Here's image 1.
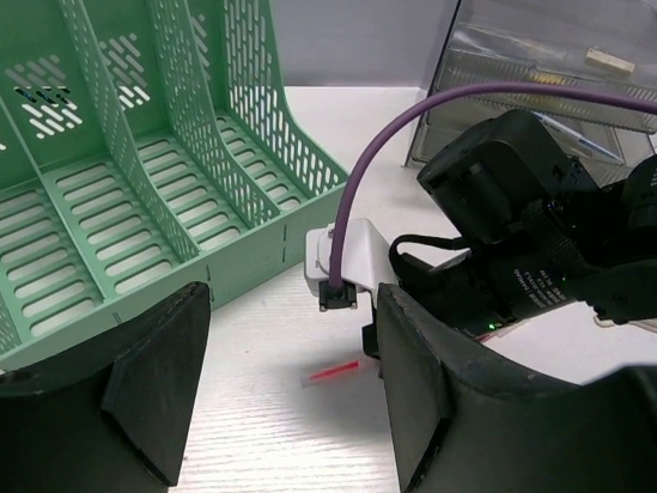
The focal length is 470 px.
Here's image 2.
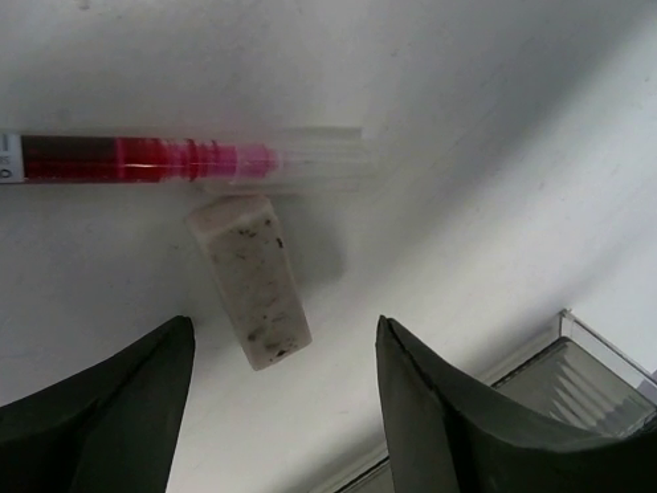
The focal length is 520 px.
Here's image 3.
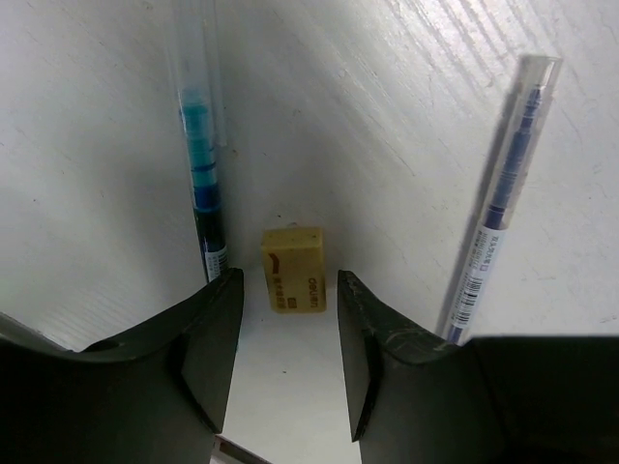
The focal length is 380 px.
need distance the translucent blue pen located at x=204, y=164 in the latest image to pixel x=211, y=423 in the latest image 77 millimeters.
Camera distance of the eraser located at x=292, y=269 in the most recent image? 141 millimeters.
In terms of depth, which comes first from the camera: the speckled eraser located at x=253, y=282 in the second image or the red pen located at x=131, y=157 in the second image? The red pen.
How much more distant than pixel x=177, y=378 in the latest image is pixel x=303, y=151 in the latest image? 47 millimeters.
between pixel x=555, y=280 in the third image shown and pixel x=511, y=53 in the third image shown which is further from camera Pixel x=555, y=280 in the third image shown.
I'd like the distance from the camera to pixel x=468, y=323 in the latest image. 162 millimeters.
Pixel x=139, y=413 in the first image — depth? 89 millimeters.
